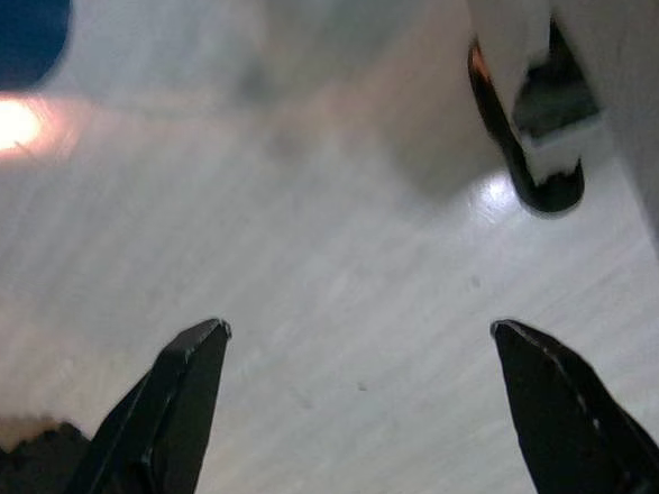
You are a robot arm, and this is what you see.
- The point at column 426, row 313 is how far from the camera? Use a full sentence.
- The estimated depth of the point at column 426, row 313 from the camera is 539 mm.
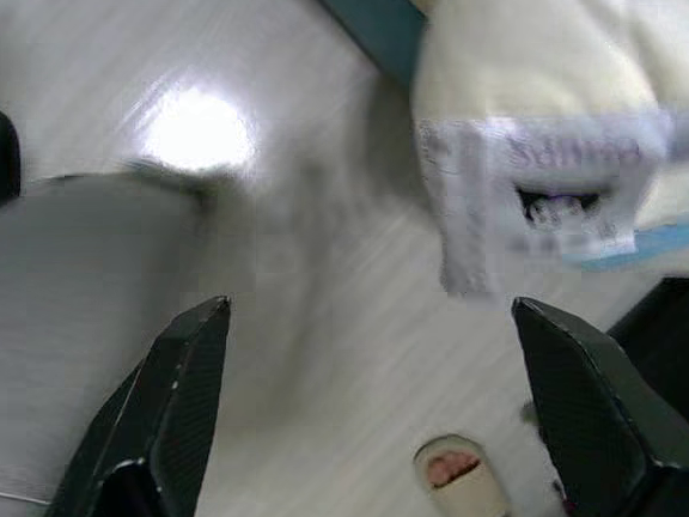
- The point at column 91, row 6 is how far from the camera? Use a full sentence.
- The estimated depth of the point at column 91, row 6 from the camera is 523 mm.
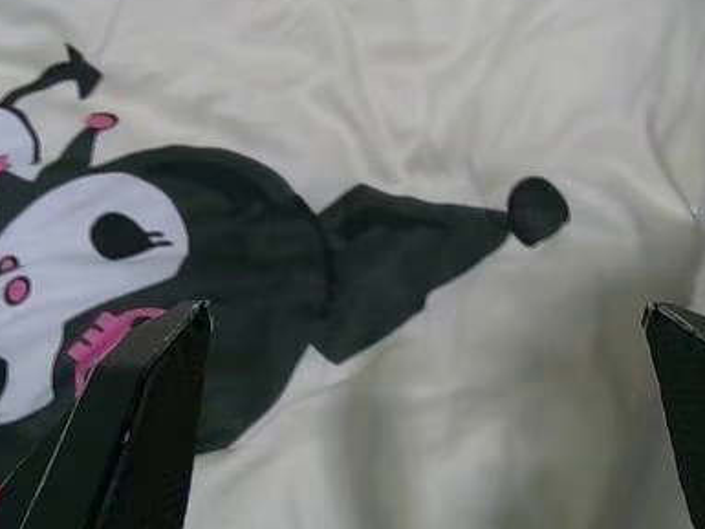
- The point at column 431, row 238 is how far from the camera? Use a full sentence.
- The estimated depth of the point at column 431, row 238 from the camera is 239 mm.
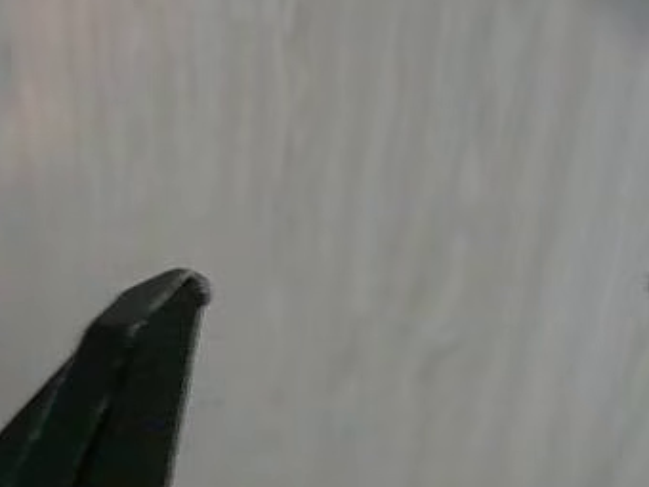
- The point at column 113, row 405 is how far from the camera? Use a full sentence.
- The estimated depth of the point at column 113, row 405 from the camera is 80 mm.
